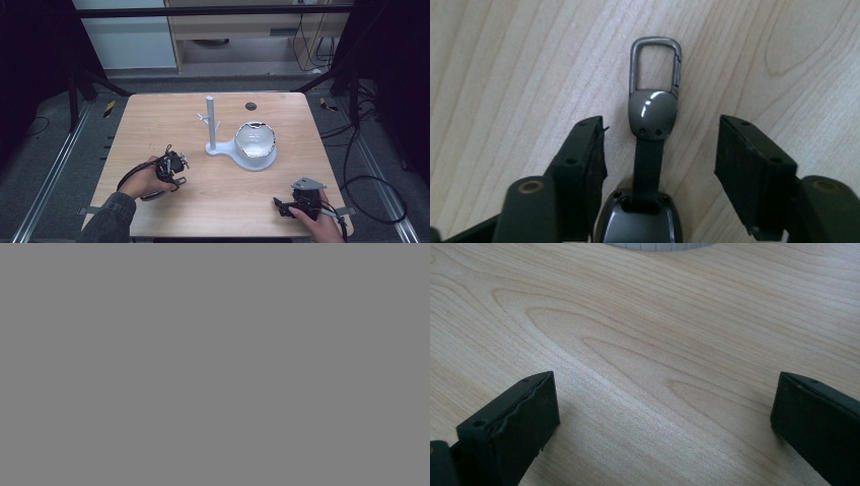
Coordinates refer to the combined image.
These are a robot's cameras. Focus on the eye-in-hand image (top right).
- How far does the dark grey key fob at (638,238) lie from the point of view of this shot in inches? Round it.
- Approx. 5 inches.
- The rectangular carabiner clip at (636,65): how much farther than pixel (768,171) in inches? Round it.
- Approx. 2 inches.
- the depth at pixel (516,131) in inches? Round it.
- Approx. 5 inches.
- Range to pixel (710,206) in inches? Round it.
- Approx. 5 inches.
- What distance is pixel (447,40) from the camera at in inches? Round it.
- Approx. 5 inches.
